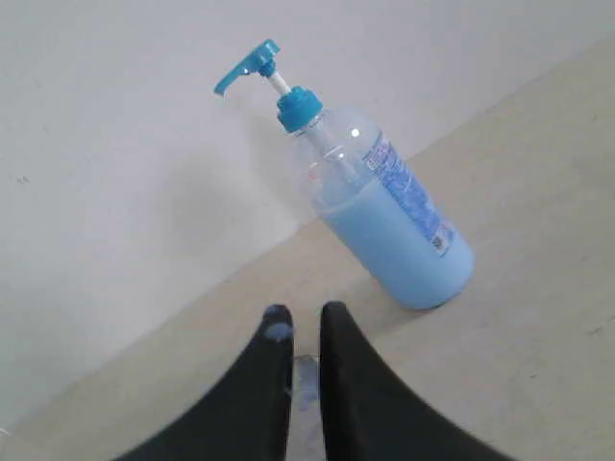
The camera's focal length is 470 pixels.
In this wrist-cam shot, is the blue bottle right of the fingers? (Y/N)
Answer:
Y
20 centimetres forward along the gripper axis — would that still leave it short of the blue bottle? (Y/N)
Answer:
Y
